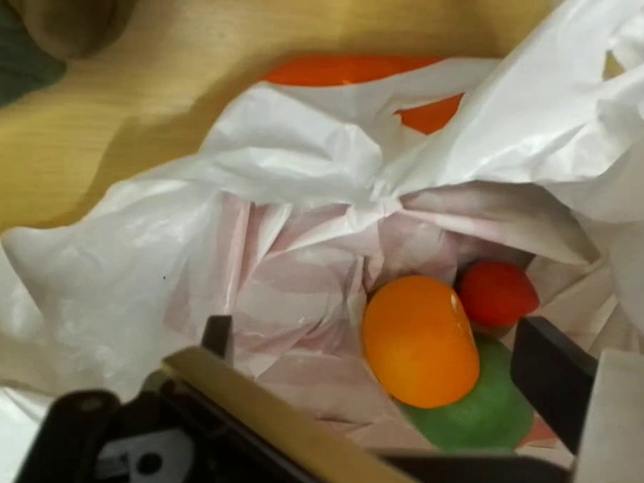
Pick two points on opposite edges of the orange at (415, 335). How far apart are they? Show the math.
Physical size ≈ 7.3 cm
Opposite edges: (398, 279), (437, 407)
Size in the image = √((437 - 398)² + (407 - 279)²) = 134 px
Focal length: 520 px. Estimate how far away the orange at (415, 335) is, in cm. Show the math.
Distance = focal length × physical size / size in the image = 520 × 7.3 / 134 = 28.3 cm
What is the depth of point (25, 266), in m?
0.24
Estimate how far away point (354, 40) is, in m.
0.26
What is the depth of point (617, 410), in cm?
9.9
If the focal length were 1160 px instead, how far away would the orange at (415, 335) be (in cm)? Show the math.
Distance = focal length × physical size / size in the image = 1160 × 7.3 / 134 = 63.2 cm
